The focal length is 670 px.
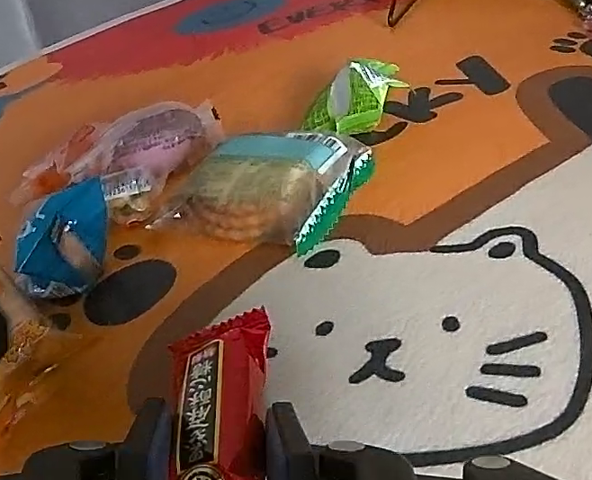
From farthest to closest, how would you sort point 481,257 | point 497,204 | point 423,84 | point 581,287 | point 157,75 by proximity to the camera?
point 157,75, point 423,84, point 497,204, point 481,257, point 581,287

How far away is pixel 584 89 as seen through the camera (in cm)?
29.6

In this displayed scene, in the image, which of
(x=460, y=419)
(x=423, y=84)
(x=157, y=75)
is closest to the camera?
(x=460, y=419)

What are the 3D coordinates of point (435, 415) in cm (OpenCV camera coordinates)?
(3.7, 4.5, 16.8)

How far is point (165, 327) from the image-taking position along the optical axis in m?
0.217

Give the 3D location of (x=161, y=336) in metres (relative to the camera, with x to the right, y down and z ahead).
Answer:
(-0.043, 0.031, 0.214)

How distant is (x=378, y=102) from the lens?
27.4cm

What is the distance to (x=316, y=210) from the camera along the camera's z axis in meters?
0.231

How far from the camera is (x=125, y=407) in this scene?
0.190 metres

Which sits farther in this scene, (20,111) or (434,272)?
(20,111)

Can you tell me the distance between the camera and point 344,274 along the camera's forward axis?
222 millimetres

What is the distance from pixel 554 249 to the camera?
8.27 inches

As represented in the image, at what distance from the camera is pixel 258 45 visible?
43.0cm

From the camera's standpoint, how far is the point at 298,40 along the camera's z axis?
425 millimetres

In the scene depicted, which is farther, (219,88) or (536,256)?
(219,88)

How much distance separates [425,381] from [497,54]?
0.749 feet

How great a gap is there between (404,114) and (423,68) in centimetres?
5.4

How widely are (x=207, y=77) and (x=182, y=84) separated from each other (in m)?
0.016

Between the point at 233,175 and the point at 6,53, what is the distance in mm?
918

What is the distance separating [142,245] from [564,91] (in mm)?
205

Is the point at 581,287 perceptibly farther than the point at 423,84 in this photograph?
No

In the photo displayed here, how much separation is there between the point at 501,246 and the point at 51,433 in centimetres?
15.4

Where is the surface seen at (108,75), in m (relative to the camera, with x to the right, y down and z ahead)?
(-0.130, -0.116, 0.451)
